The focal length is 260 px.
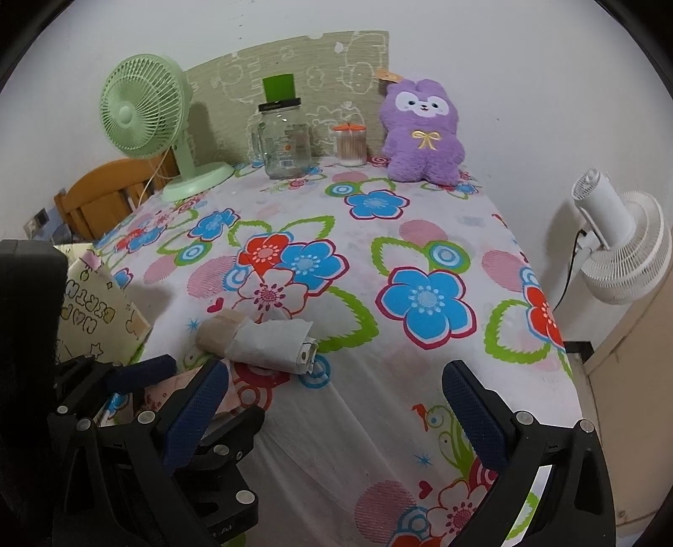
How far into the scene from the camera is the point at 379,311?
19.2cm

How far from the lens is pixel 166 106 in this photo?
0.276m

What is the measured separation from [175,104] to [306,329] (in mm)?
422

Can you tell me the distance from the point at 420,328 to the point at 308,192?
0.271 meters

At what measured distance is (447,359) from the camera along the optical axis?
158 mm

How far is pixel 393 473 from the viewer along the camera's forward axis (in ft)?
0.359

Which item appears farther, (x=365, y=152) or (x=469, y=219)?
(x=365, y=152)

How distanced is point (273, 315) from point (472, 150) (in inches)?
20.26

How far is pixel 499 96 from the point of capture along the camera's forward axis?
331 mm

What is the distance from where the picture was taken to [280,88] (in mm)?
317

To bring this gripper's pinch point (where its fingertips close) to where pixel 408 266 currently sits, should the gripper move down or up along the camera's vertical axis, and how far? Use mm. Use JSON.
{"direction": "up", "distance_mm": 56}

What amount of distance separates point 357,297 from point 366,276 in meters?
0.026

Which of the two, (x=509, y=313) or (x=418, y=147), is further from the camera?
(x=418, y=147)

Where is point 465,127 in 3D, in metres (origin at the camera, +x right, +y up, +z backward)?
(0.265, 0.326, -0.403)

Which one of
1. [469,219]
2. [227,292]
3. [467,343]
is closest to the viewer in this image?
[467,343]

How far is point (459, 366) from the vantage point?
100 mm

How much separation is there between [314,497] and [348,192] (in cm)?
35.0

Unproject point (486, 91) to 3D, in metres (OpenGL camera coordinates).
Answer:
(0.300, 0.388, -0.334)

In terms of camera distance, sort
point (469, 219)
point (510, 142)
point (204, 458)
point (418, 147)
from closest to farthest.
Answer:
point (204, 458)
point (469, 219)
point (418, 147)
point (510, 142)

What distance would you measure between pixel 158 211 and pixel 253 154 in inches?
10.12

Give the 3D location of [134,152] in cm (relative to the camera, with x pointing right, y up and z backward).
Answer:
(-37.3, 25.3, -32.3)

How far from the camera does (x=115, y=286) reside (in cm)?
14.7

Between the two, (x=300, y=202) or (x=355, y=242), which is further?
(x=300, y=202)

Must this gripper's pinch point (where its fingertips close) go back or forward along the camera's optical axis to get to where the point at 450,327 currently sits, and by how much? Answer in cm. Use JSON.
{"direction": "forward", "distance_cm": 4.6}

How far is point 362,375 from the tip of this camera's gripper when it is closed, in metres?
0.036

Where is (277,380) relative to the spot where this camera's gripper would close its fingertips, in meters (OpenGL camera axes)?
(-0.038, -0.023, -0.028)

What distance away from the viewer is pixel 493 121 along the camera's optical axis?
1.224ft
